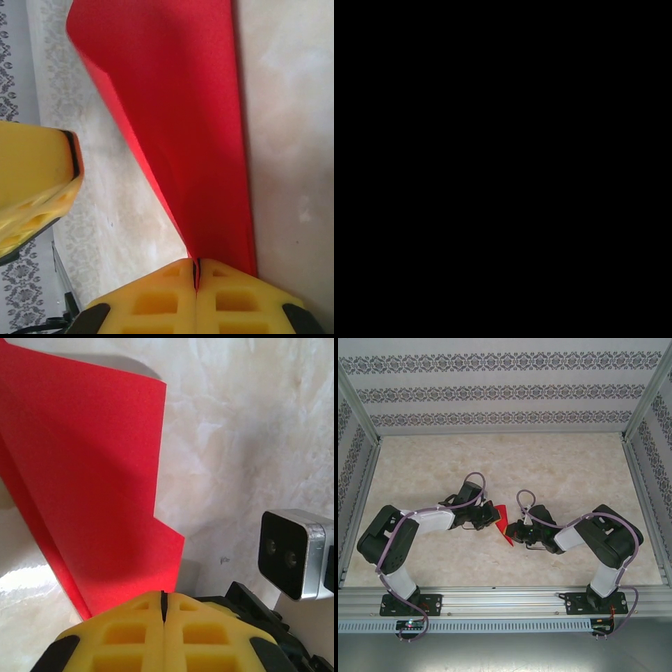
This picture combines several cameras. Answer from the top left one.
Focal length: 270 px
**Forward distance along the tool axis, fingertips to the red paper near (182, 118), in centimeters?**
2.0 centimeters from the fingertips.

